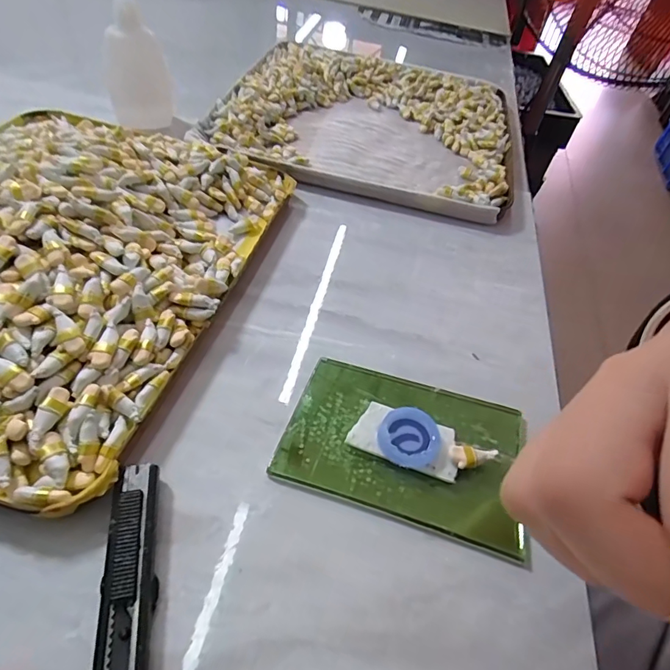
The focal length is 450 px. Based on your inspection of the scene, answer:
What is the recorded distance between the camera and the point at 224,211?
290mm

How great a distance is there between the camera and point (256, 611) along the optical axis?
0.16m

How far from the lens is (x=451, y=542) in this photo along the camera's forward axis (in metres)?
0.18

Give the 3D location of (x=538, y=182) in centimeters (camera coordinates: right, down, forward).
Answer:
(74.0, -55.3, 165.1)

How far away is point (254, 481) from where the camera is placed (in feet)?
0.61

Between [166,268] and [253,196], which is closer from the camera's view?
[166,268]

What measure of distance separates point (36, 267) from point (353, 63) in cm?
36.1

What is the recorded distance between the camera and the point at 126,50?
317 millimetres

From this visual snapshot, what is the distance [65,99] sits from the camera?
363 mm

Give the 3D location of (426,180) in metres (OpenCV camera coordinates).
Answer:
(0.071, -0.121, 0.354)

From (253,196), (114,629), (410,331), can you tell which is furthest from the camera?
(253,196)

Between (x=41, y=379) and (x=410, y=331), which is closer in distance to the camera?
(x=41, y=379)

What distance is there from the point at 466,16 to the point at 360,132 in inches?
25.34

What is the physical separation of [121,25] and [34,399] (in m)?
0.27

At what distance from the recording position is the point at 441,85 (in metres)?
0.44

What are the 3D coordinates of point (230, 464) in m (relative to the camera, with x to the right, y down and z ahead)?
(-0.043, 0.054, 0.189)

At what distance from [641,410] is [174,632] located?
0.508ft

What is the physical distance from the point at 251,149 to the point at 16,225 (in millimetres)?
172

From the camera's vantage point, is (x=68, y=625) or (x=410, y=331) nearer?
(x=68, y=625)

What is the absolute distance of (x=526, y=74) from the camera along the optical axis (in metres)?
1.72

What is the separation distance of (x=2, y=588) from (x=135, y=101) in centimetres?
32.3

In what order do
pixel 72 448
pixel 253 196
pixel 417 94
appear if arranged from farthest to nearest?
pixel 417 94, pixel 253 196, pixel 72 448

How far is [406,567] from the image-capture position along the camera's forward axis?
0.563ft
